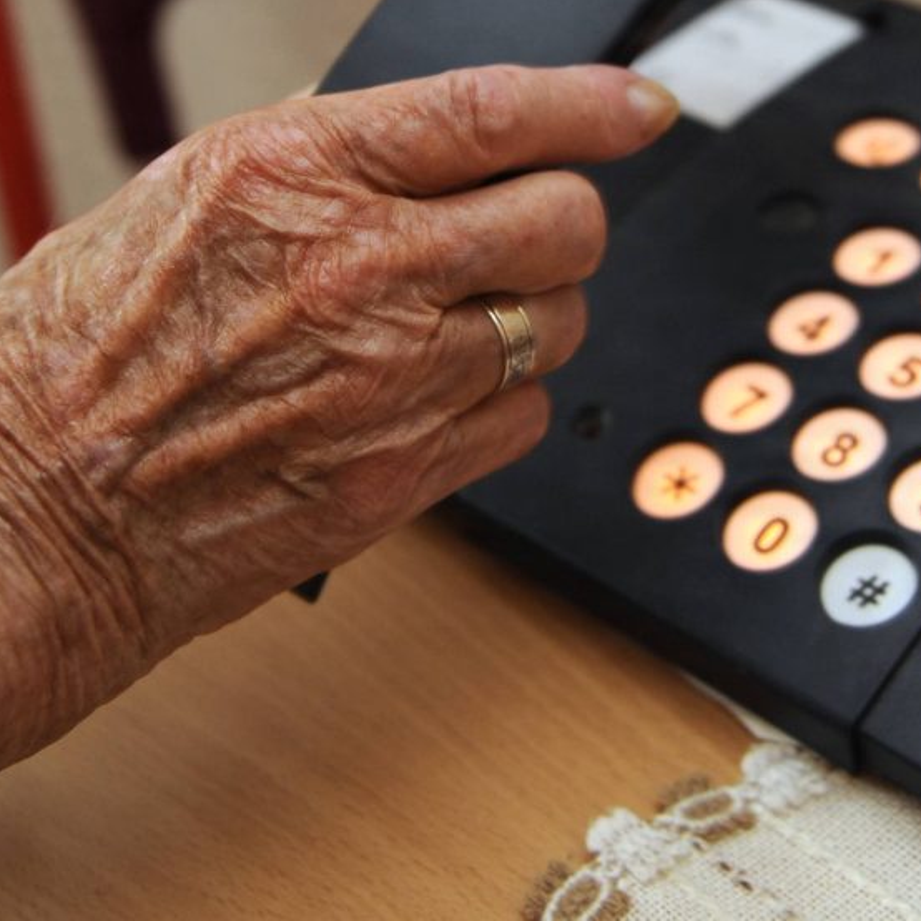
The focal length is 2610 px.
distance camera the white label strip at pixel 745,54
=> Around 59.5 centimeters.
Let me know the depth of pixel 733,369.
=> Around 52.0 centimeters.
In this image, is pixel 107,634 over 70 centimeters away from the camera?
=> No.
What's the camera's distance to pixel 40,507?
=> Around 47.0 centimeters.
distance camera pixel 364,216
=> Around 47.6 centimeters.
